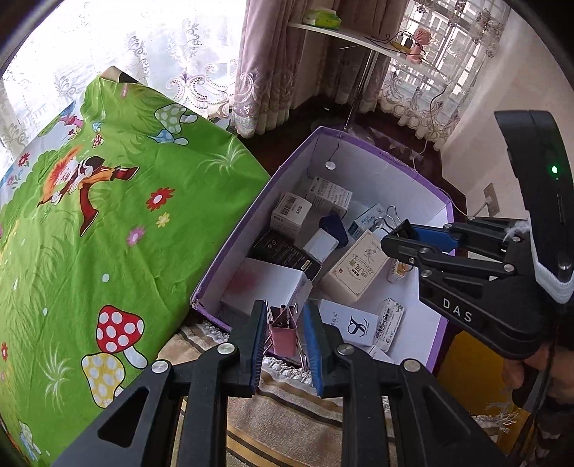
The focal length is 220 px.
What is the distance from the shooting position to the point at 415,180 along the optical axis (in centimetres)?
28.8

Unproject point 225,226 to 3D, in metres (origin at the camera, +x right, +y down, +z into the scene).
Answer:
(-0.056, -0.021, 0.211)

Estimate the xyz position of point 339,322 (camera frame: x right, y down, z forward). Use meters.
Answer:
(0.068, 0.089, 0.251)

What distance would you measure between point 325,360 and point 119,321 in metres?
0.193

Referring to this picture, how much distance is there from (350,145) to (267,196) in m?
0.173

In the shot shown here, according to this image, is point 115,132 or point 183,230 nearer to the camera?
point 183,230

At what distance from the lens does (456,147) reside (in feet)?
3.410

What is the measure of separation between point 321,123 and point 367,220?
125.2 cm

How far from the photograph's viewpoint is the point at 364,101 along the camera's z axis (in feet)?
4.096

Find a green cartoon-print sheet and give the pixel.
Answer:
[90,234]

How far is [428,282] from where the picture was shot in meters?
0.099

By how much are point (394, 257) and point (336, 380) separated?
4.76 inches

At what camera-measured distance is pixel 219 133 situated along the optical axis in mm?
258

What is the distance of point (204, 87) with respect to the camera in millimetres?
686

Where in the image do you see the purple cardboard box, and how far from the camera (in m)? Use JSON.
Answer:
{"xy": [230, 248], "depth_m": 0.206}

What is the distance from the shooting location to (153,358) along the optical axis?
5.96 inches

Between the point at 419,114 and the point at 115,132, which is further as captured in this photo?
the point at 419,114

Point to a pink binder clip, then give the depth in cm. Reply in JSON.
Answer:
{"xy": [283, 332], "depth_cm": 11.4}

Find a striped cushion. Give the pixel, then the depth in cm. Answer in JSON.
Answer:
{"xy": [287, 424], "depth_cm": 9.9}

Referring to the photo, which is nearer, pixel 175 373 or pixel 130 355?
pixel 175 373

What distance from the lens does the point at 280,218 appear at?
0.271m
